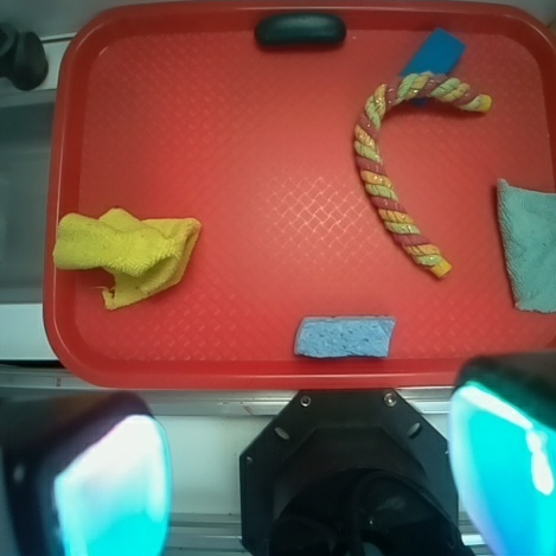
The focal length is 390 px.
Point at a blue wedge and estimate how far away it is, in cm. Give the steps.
Position in the image: (434, 55)
Opposite edges: (419, 48), (449, 73)
Span in the image = √((449 − 419)² + (73 − 48)²) = 39 px
True span ≈ 3.4 cm
Distance = focal length × true span ÷ span in the image = 390 × 3.4 ÷ 39 = 34.0 cm
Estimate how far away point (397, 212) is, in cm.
30.9
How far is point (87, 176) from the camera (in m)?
0.317
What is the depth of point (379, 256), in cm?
31.5
